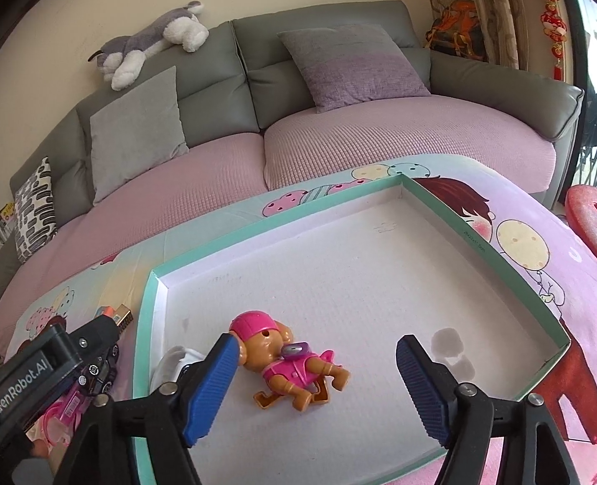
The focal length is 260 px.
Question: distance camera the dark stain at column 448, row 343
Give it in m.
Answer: It's 0.142 m away.

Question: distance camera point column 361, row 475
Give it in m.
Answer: It's 0.097 m away.

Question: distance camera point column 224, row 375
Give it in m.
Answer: It's 0.089 m away.

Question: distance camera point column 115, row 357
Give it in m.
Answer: It's 0.201 m away.

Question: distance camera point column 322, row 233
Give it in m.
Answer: It's 0.256 m away.

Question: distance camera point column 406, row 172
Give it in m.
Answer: It's 0.313 m away.

